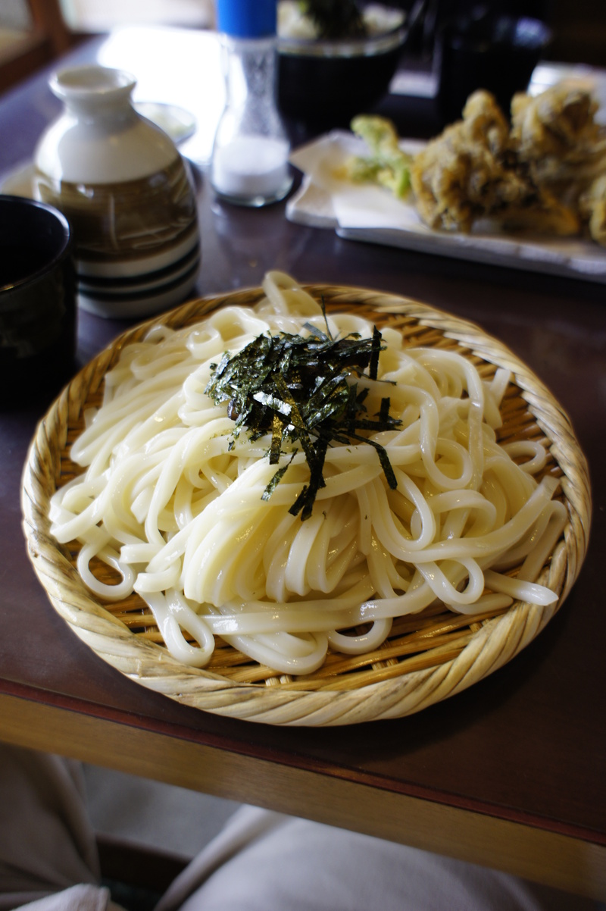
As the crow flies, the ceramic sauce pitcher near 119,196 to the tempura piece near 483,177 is twenty-two centimetres.
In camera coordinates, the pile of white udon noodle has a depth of thirty-two centimetres.
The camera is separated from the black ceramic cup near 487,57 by fifty-seven centimetres.
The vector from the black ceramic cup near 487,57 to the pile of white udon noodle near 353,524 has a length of forty-two centimetres.
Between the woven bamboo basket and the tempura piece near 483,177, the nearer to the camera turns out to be the woven bamboo basket.
